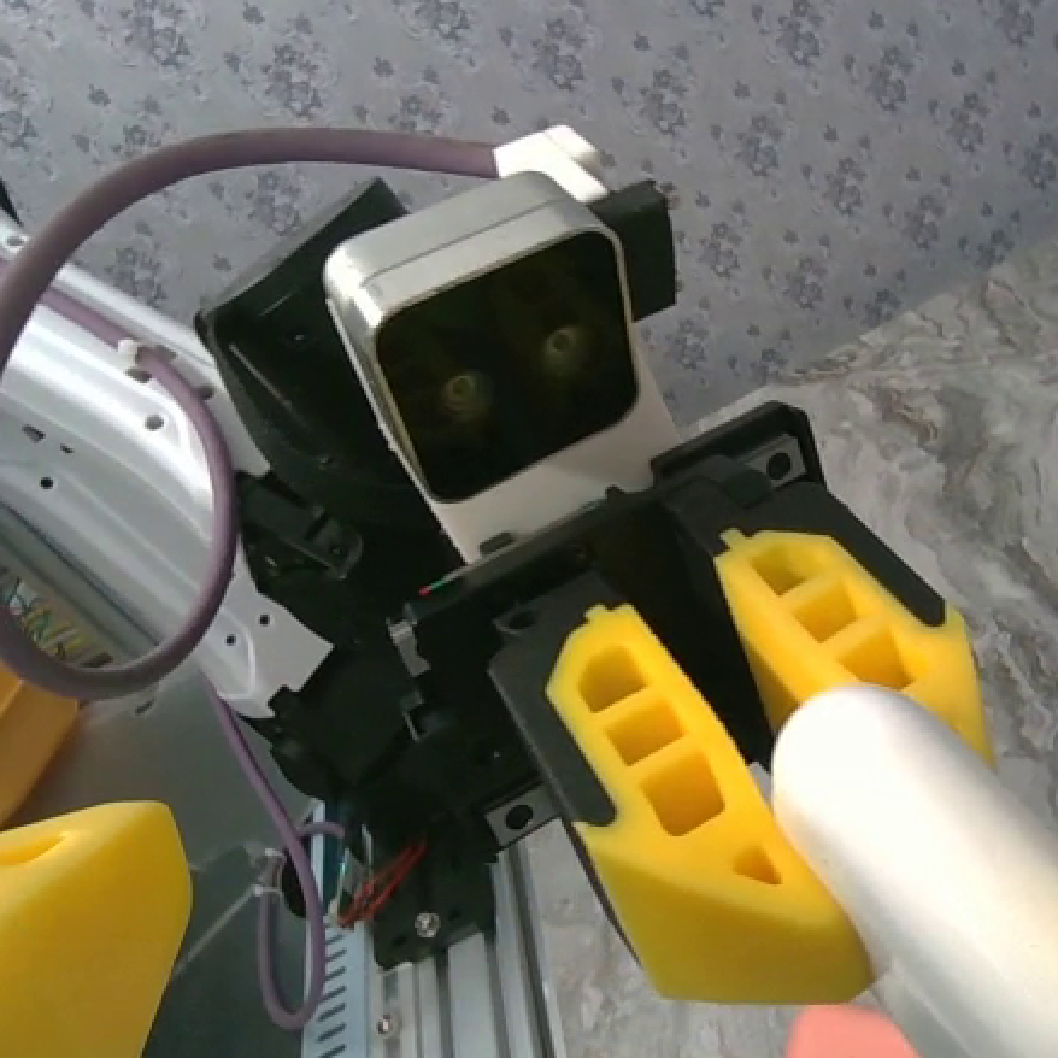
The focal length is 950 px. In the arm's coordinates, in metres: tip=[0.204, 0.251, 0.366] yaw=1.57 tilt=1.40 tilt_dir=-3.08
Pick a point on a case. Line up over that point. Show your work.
Case: at (948, 878)
Where the gripper would land: (764, 1013)
Offset right in the picture: about 0.026 m
Offset up in the picture: about 0.002 m
Picture right, in the arm's axes = (cos(yaw), sin(yaw)) = (cos(1.57), sin(1.57)) = (0.001, 1.000)
Picture up, in the arm's axes = (-sin(yaw), cos(yaw)) = (-1.000, 0.001)
Move = offset right * picture right + offset up * picture up = 0.026 * (0.001, 1.000) + 0.002 * (-1.000, 0.001) = (-0.002, 0.026) m
Goal = tip + move = (0.204, 0.251) + (-0.002, 0.026) = (0.202, 0.277) m
Distance to move = sqrt((-0.002)^2 + 0.026^2) = 0.026 m
Lined up already (within 0.02 m)? 0.026 >= 0.02, so no
